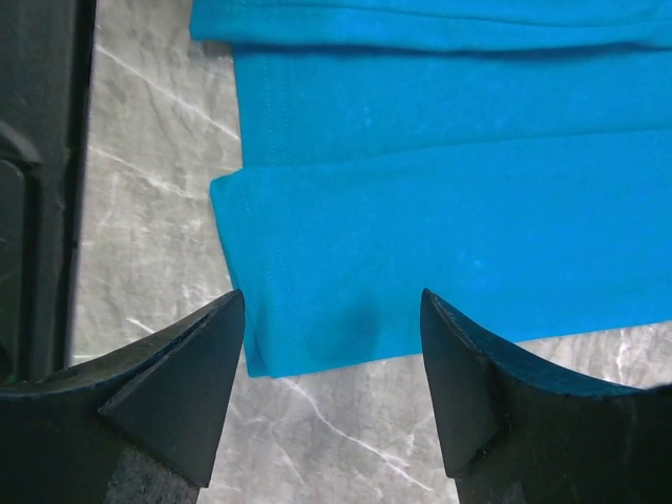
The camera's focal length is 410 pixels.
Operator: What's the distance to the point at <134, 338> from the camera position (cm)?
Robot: ~19.6cm
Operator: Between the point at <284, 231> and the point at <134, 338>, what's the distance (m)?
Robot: ~0.089m
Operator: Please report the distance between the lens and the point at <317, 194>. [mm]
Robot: ~189mm
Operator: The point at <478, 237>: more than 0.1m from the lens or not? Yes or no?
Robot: yes
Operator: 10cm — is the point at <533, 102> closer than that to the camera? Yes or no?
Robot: no
